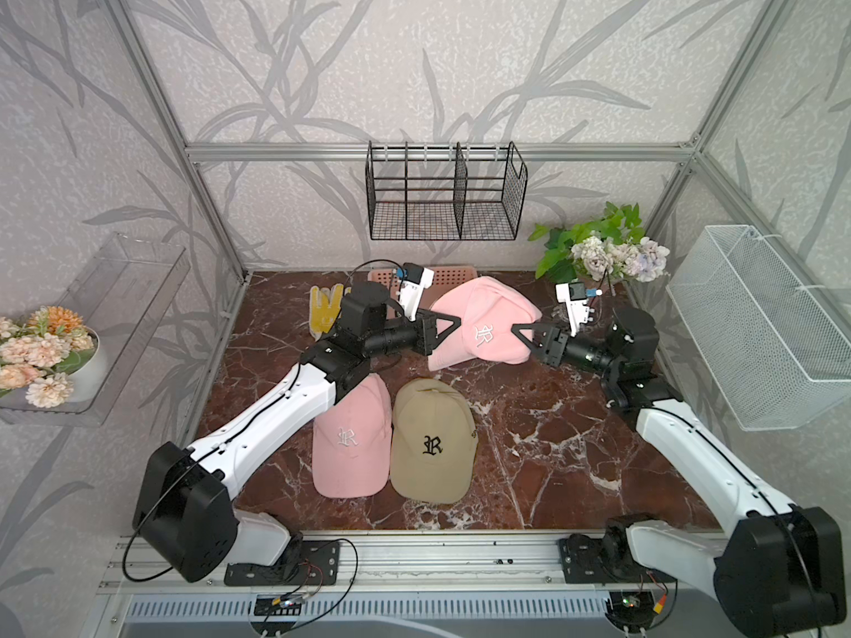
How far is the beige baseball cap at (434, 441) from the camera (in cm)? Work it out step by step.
Actual size: about 18.7 cm
Edge pixels: (390, 441), (478, 441)
Size in pixels = 478 - 390 = 88 px
Focal length: about 410 px
Distance from the camera = focal length * actual size / size in pixels = 410 * 18.7 / 88 = 87.1 cm
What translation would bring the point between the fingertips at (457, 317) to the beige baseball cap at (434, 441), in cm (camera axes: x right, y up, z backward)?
-3.7, -25.5, -9.9
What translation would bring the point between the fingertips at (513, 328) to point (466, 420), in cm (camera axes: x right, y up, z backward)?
-7.3, -19.9, -10.8
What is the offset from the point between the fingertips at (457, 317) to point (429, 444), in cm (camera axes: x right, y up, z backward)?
-4.7, -25.8, -9.5
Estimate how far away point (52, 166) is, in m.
0.638
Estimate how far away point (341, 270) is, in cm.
125.2
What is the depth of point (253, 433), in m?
0.466
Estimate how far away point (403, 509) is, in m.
0.811
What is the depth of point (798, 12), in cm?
72.8
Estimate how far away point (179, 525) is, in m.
0.436
